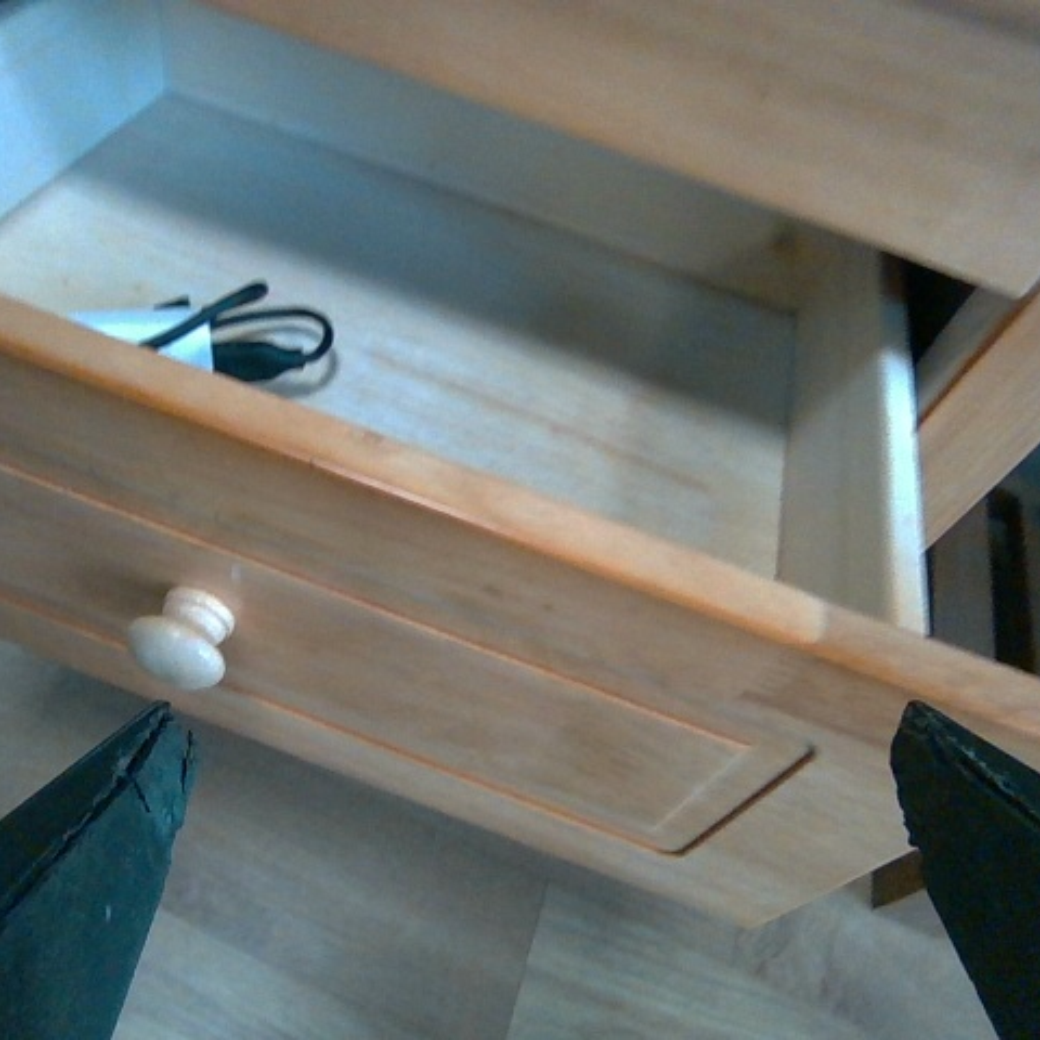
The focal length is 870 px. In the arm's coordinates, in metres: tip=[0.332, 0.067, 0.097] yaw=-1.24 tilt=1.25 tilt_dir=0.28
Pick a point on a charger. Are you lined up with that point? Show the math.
Charger: pixel (157, 330)
Where the gripper would land if it went straight down: (375, 1017)
Offset right in the image ~ -0.093 m
Offset up in the image ~ 0.199 m
Image right, in the arm's axes = (cos(yaw), sin(yaw)) = (cos(-1.24), sin(-1.24)) = (0.325, -0.946)
Image up, in the arm's axes = (-sin(yaw), cos(yaw)) = (0.946, 0.325)
Move = offset right * image right + offset up * image up = -0.093 * (0.325, -0.946) + 0.199 * (0.946, 0.325) = (0.158, 0.153) m
Target = tip + move = (0.332, 0.067) + (0.158, 0.153) = (0.490, 0.220) m
Distance to move = sqrt(0.158**2 + 0.153**2) = 0.220 m
Lined up (within 0.02 m)? 0.220 >= 0.02, so no
